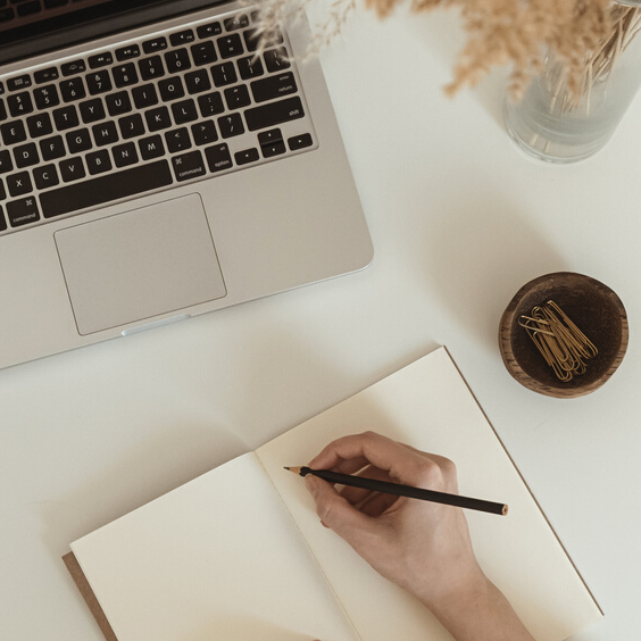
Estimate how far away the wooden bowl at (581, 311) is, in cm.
71.0
